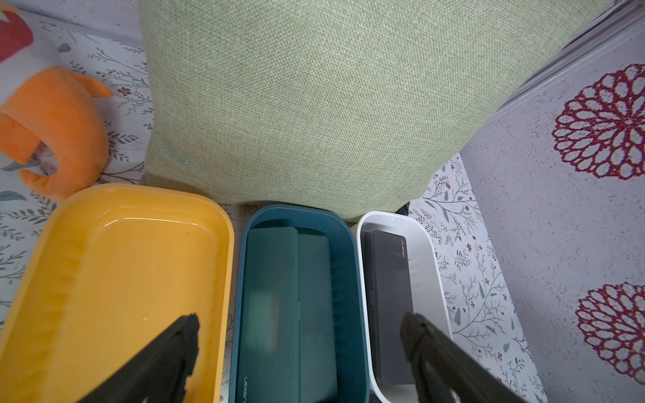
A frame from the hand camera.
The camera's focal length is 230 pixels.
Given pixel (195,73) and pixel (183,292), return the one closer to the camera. pixel (195,73)
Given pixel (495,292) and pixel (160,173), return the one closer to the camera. pixel (160,173)
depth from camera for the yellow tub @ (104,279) 24.7 centimetres
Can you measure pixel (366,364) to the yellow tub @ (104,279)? 31.3 centimetres
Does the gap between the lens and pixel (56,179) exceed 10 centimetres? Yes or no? yes
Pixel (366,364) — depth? 27.5 centimetres
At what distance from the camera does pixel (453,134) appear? 24.5 centimetres
